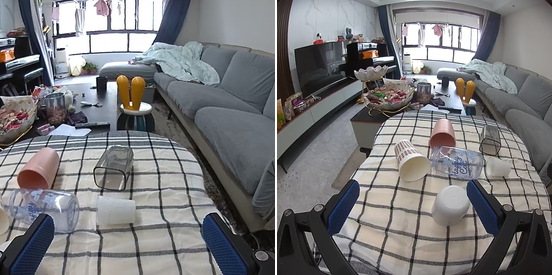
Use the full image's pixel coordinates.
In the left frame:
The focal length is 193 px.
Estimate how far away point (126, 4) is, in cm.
344.2
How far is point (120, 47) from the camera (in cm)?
417.2
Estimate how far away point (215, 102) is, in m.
1.225
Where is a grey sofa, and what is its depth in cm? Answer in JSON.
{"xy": [249, 109], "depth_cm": 121.6}
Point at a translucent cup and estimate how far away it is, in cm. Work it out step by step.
Pixel: (116, 210)
Edge pixels: (96, 210), (135, 211)
Span in pixels = sqrt((135 - 96)**2 + (211 - 210)**2) = 39 px
True span ~ 6.3 cm
Distance from the camera = focal length * true span / span in pixels = 193 * 6.3 / 39 = 31.2 cm
